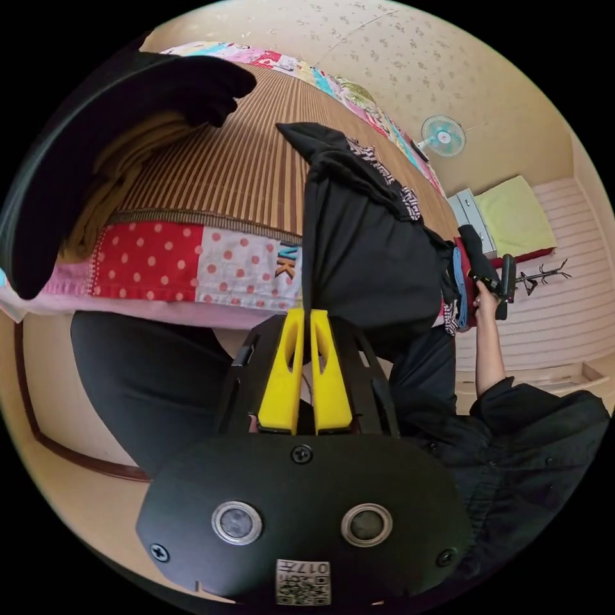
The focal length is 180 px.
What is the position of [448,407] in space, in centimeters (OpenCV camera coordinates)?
(37.6, 25.4, 36.4)

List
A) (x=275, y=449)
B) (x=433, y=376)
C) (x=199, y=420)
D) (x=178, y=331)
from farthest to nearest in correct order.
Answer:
(x=433, y=376) → (x=178, y=331) → (x=199, y=420) → (x=275, y=449)

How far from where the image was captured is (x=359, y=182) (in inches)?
10.26

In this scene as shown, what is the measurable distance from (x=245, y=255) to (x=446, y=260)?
63.3 cm

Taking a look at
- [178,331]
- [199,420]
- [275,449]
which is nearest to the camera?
[275,449]

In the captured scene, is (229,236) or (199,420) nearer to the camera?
(199,420)

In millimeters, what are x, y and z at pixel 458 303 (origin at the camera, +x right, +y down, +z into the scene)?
(609, -43, 594)

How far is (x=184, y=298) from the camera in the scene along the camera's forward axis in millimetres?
156

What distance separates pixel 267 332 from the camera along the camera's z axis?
99 mm

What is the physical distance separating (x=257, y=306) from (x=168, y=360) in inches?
4.46

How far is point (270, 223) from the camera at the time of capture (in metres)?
0.186

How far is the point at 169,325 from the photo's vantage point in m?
0.156

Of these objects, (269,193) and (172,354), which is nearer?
(172,354)

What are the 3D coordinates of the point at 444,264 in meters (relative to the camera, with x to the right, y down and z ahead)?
(0.445, -0.162, 0.487)

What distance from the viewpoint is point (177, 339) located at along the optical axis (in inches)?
5.97

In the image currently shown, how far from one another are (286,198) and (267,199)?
1.09 inches

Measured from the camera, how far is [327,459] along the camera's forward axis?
1.75 inches

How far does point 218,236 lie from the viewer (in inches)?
6.20

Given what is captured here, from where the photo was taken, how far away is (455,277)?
1.898 ft

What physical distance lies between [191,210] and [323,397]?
19.7 cm

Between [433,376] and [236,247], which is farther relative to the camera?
[433,376]

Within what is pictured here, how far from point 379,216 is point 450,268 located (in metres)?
0.539

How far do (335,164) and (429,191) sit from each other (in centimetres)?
94.9
